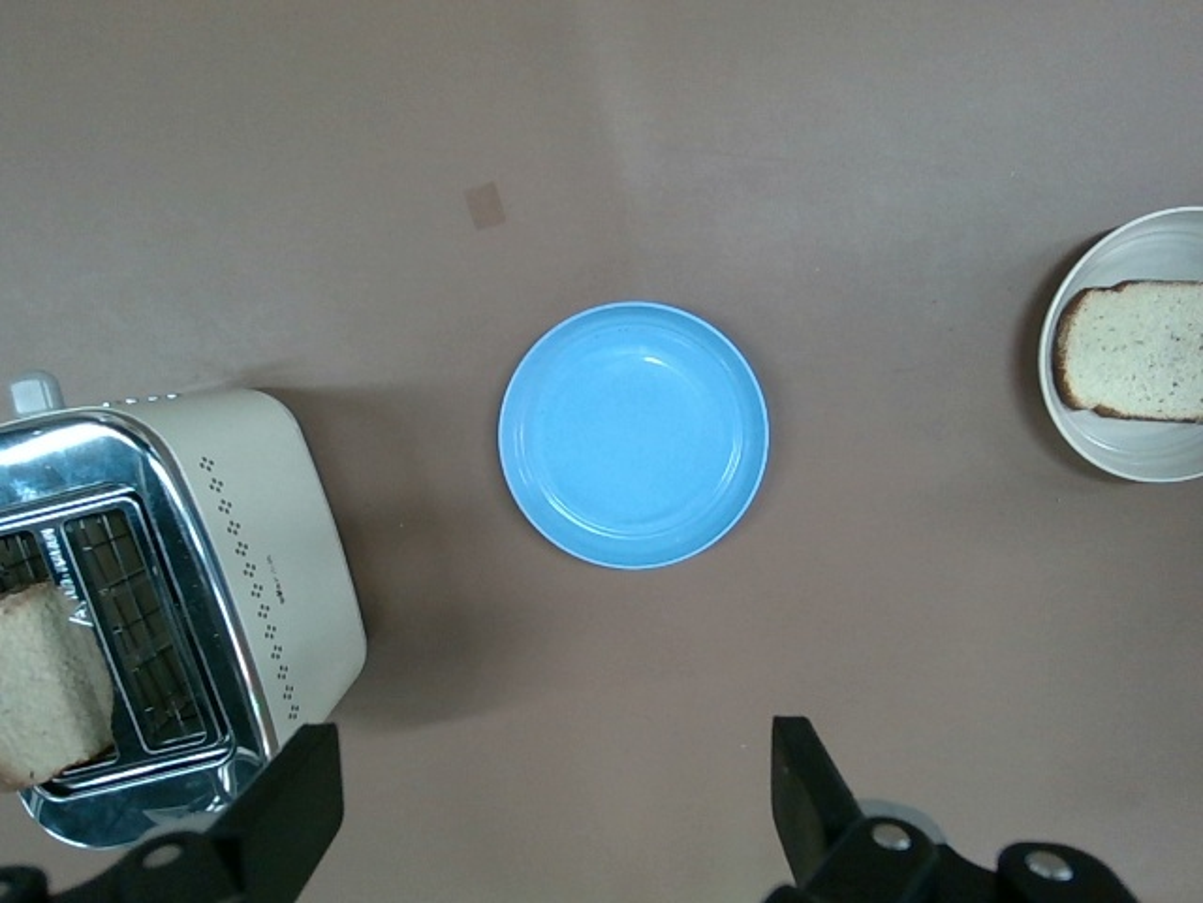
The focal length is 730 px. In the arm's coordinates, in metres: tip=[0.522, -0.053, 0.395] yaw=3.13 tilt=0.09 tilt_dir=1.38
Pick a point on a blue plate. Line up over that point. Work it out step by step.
Blue plate: at (632, 433)
Where the gripper would land: (602, 449)
Error right in the image ≈ 0.023 m
Error up in the image ≈ 0.011 m
Image right, in the arm's axes = (cos(yaw), sin(yaw)) = (cos(3.13), sin(3.13)) = (-1.000, 0.012)
Image up, in the arm's axes = (-sin(yaw), cos(yaw)) = (-0.012, -1.000)
Move = error right * image right + error up * image up = 0.023 * (-1.000, 0.012) + 0.011 * (-0.012, -1.000) = (-0.023, -0.011) m
Target = tip + move = (0.522, -0.053) + (-0.023, -0.011) = (0.499, -0.064) m
Length of the move = sqrt((-0.023)^2 + (-0.011)^2) = 0.025 m
Lined up before moving (within 0.02 m)? 0.025 >= 0.02, so no
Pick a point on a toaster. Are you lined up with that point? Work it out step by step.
Toaster: at (173, 508)
Where the gripper would land: (602, 449)
Error right in the image ≈ -0.225 m
Error up in the image ≈ 0.000 m
Image right, in the arm's axes = (cos(yaw), sin(yaw)) = (cos(3.13), sin(3.13)) = (-1.000, 0.012)
Image up, in the arm's axes = (-sin(yaw), cos(yaw)) = (-0.012, -1.000)
Move = error right * image right + error up * image up = -0.225 * (-1.000, 0.012) + 0.000 * (-0.012, -1.000) = (0.225, -0.003) m
Target = tip + move = (0.522, -0.053) + (0.225, -0.003) = (0.747, -0.056) m
Length of the move = sqrt(0.225^2 + (-0.003)^2) = 0.225 m
Lined up (within 0.02 m)? 0.225 >= 0.02, so no
